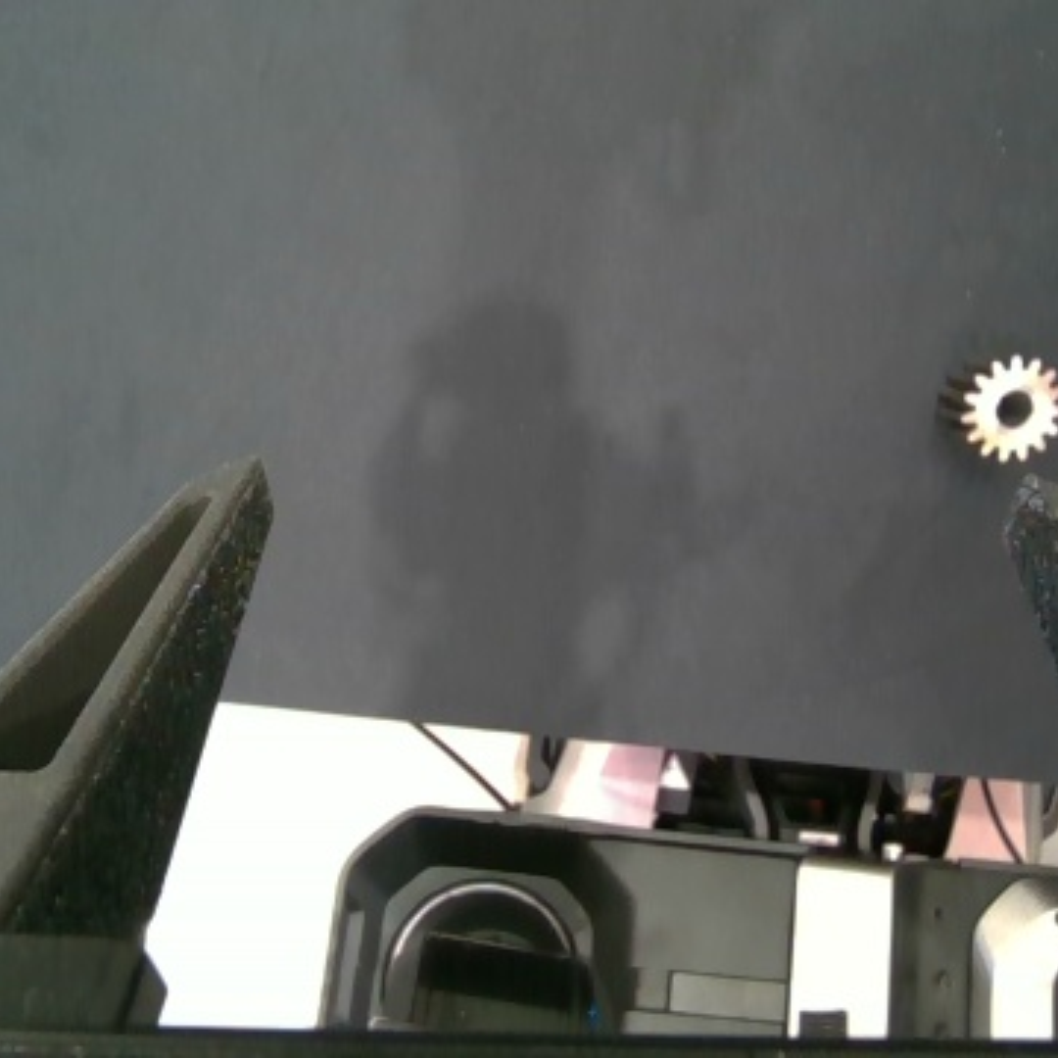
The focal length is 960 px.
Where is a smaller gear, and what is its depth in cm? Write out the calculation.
Position in the image: (1003, 401)
Edge pixels: (967, 441), (1048, 368)
Size in the image = √((1048 - 967)² + (441 - 368)²) = 109 px
True size ≈ 4.2 cm
Depth = focal length × true size / size in the image = 960 × 4.2 / 109 = 37.0 cm
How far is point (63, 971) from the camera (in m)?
0.062
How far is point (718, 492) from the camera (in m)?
0.410
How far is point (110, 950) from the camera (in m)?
0.063
